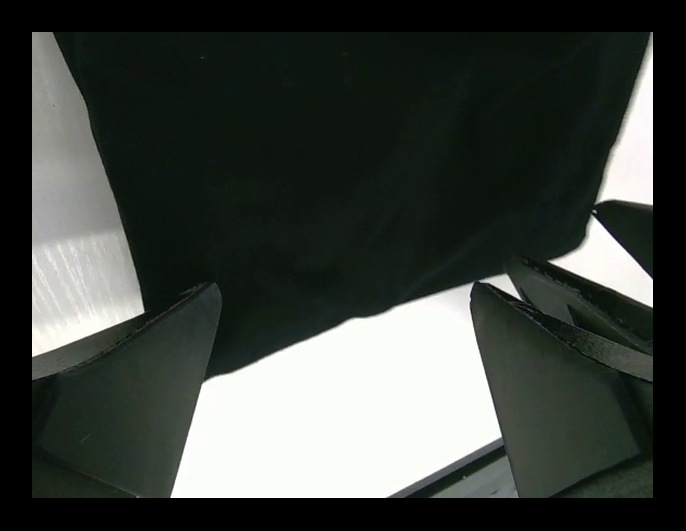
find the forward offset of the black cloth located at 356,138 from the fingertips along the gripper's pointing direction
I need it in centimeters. Roughly 5.5 cm
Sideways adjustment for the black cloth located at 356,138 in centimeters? 0.7 cm right
